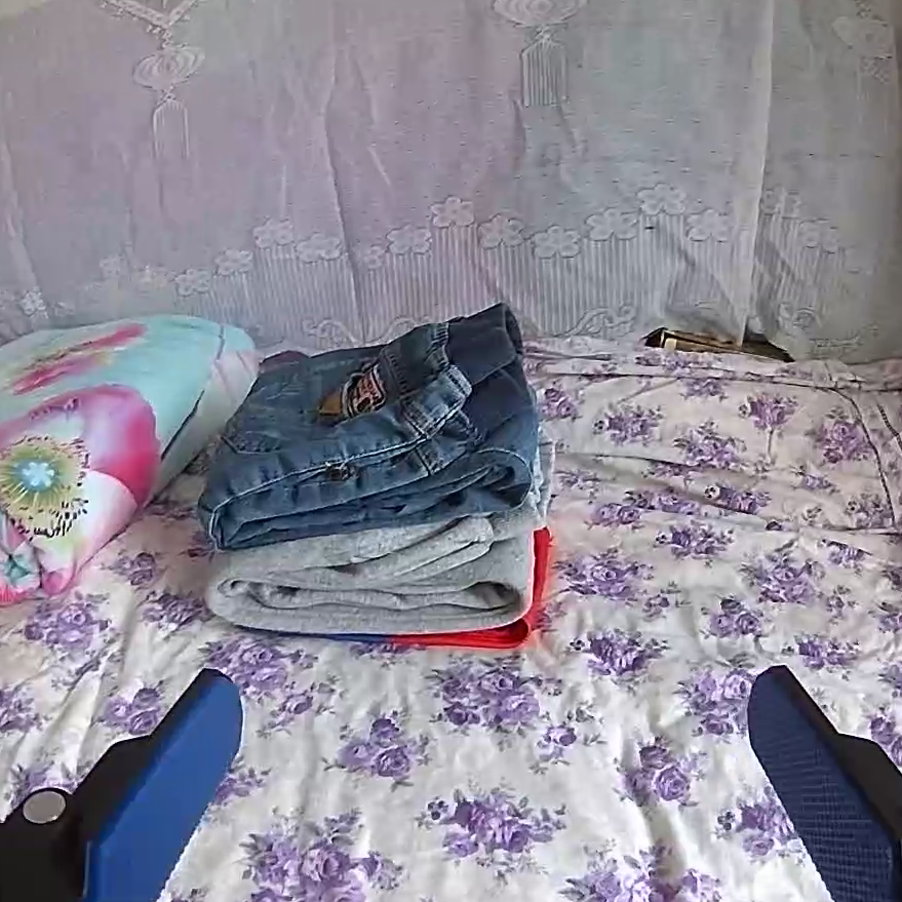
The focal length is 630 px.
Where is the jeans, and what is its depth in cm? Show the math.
Pixel: (417, 429)
Edge pixels: (209, 475), (533, 401)
Apparent size = sqrt((533 - 209)**2 + (475 - 401)**2) = 332 px
Actual size ~ 21.6 cm
Depth = focal length * actual size / apparent size = 630 * 21.6 / 332 = 41.0 cm
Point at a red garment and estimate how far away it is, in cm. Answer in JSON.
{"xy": [507, 637], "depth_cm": 42.8}
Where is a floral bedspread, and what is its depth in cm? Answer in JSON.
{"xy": [468, 892], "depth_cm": 25.4}
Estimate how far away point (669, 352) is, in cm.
65.0
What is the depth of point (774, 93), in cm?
53.9
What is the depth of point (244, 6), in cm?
53.3
